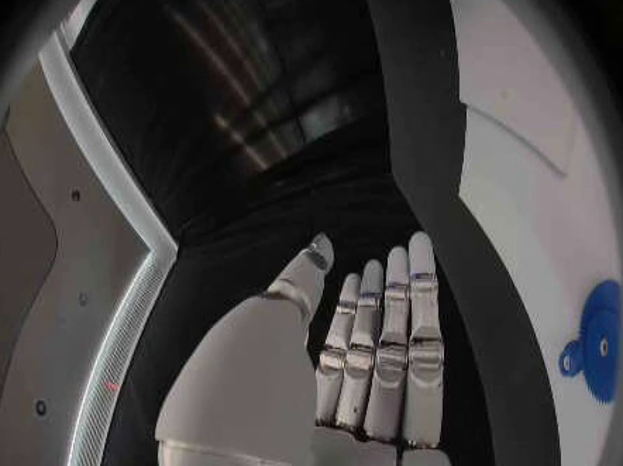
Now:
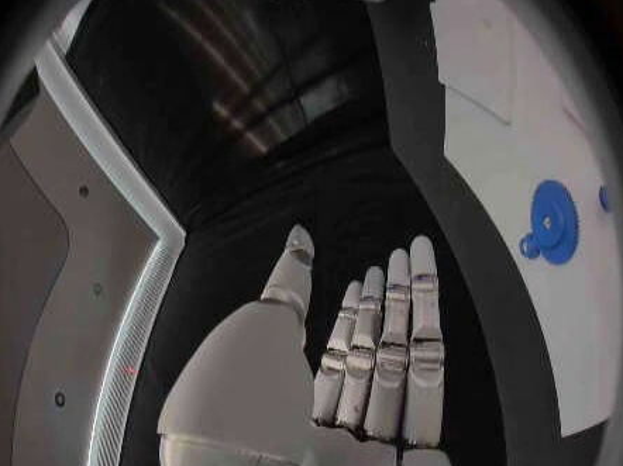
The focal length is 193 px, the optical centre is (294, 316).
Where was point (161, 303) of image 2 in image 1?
[148, 318]
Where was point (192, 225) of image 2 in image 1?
[184, 241]
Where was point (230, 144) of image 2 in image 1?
[228, 157]
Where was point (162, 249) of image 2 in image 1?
[152, 263]
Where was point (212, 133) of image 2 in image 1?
[209, 145]
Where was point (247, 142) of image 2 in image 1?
[246, 157]
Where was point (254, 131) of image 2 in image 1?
[254, 146]
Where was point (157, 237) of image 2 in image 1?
[148, 249]
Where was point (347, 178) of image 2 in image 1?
[347, 203]
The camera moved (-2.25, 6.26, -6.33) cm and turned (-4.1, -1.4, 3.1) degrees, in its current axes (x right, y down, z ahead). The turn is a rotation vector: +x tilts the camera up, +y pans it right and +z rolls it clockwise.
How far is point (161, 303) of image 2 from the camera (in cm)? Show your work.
Same point in image 1: (148, 318)
Lens distortion: too large to triangulate
Estimated depth ≈ 123.2 cm
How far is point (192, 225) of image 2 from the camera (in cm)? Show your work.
Same point in image 1: (184, 241)
Lens distortion: too large to triangulate
Estimated depth ≈ 142.0 cm
